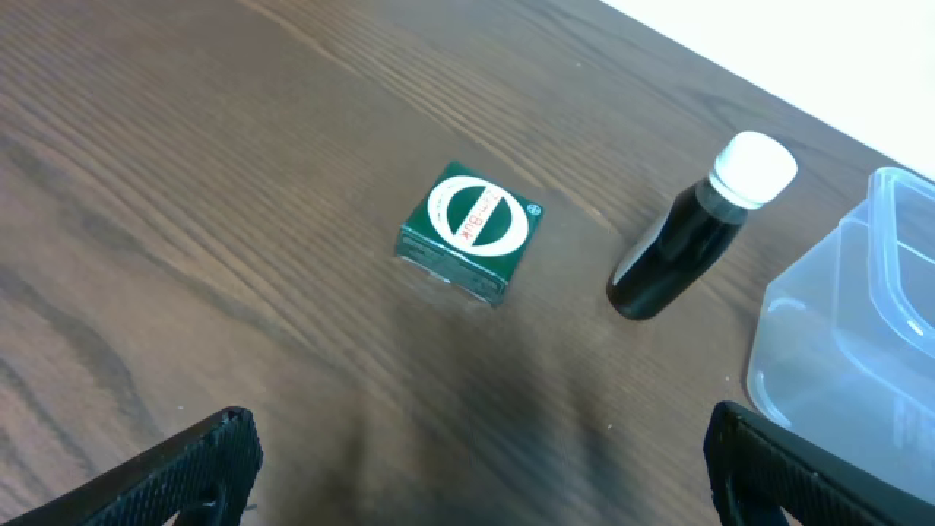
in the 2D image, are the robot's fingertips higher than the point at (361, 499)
Yes.
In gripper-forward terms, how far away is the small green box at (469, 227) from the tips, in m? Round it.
0.16
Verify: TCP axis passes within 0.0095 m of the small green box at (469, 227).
No.
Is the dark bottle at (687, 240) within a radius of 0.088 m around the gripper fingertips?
No.
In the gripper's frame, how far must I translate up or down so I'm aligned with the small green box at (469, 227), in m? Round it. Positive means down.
0.02
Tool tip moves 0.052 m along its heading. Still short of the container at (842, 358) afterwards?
Yes.
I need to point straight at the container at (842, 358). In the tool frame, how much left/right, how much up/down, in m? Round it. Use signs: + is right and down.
0.17, 0.06
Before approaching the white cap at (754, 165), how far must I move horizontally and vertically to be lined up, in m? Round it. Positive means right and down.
0.12, -0.02
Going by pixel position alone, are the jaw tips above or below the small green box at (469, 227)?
Below.
